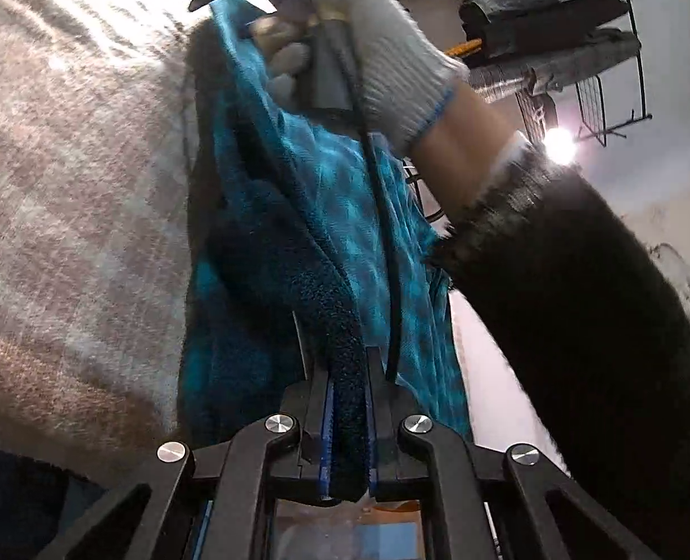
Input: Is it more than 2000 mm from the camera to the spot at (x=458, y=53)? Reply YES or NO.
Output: NO
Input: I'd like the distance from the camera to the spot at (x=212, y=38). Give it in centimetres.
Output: 23.5 cm
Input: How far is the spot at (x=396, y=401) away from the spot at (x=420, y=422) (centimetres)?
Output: 1.4 cm
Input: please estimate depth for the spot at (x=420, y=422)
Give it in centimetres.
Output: 7.6 cm
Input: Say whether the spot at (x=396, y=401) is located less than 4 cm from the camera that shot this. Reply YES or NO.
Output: NO
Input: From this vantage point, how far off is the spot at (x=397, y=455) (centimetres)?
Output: 7.2 cm
